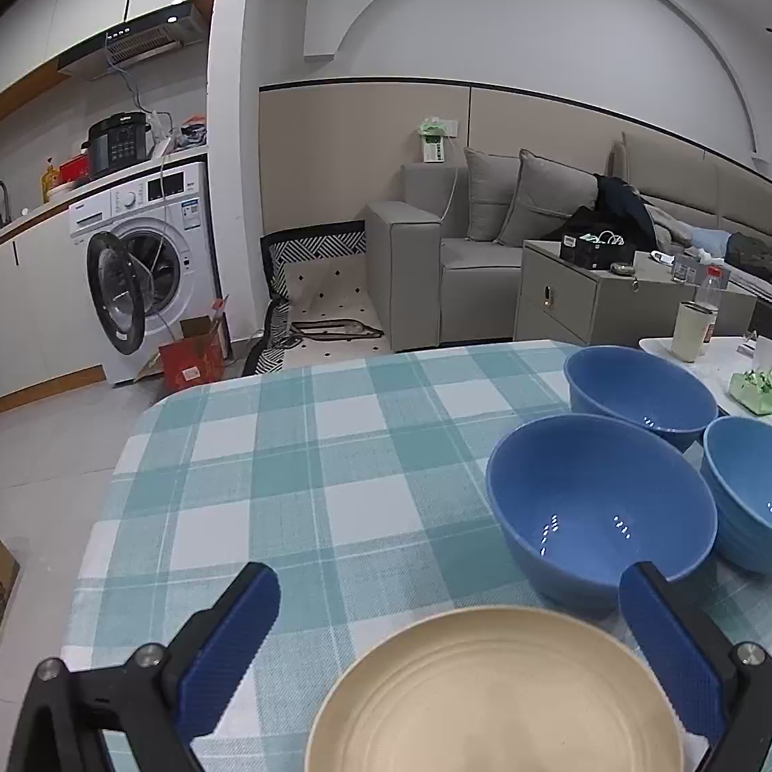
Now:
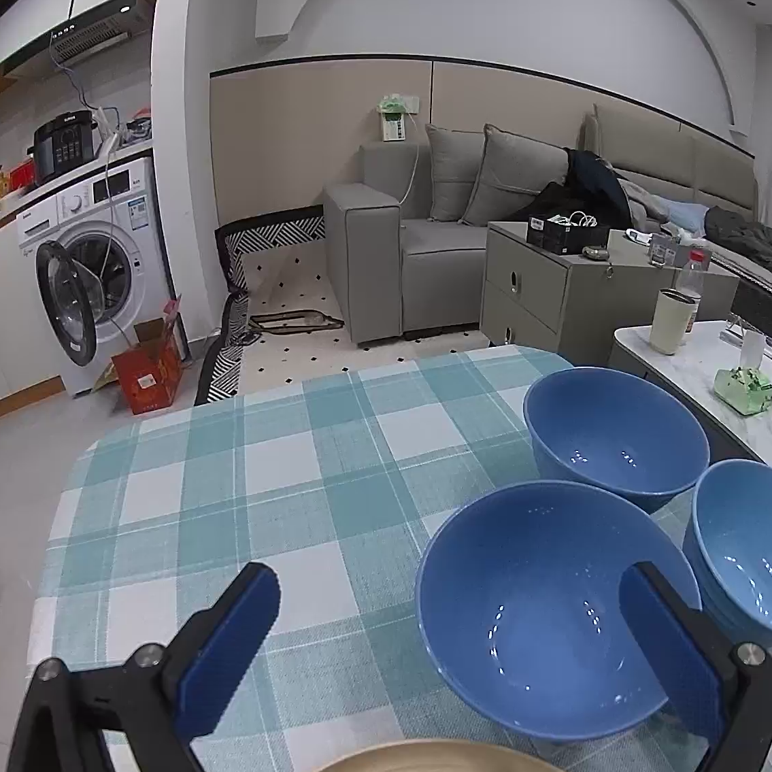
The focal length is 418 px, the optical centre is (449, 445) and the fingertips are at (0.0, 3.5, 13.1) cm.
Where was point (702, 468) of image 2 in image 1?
[712, 419]
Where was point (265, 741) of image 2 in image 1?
[329, 633]
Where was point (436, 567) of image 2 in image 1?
[496, 478]
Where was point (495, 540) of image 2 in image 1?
[544, 460]
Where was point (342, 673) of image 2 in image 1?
[406, 575]
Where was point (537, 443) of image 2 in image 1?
[574, 393]
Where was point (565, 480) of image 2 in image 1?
[601, 415]
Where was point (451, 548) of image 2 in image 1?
[508, 464]
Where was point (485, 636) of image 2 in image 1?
[539, 537]
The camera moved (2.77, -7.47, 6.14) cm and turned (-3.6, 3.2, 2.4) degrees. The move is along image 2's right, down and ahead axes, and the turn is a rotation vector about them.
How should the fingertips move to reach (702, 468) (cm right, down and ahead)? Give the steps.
Same point in image 1: (712, 419)
Lens distortion: too large to triangulate
Depth by eye ~ 29.4 cm
Right of the camera ~ 20.5 cm
Down from the camera ~ 1.9 cm
From the fingertips = (right, down, depth) - fingertips = (20.5, 1.9, 29.4) - (0.0, 3.5, 13.1) = (20.5, -1.6, 16.3) cm
Would the fingertips close on that exact spot? no
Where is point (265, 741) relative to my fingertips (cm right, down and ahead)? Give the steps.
Same point in image 1: (329, 633)
Lens distortion: too large to triangulate
Depth by eye ~ 20.2 cm
Right of the camera ~ -12.0 cm
Down from the camera ~ 19.3 cm
From the fingertips = (right, down, depth) - fingertips = (-12.0, 19.3, 20.2) - (0.0, 3.5, 13.1) = (-12.0, 15.8, 7.1) cm
Would the fingertips close on that exact spot? no
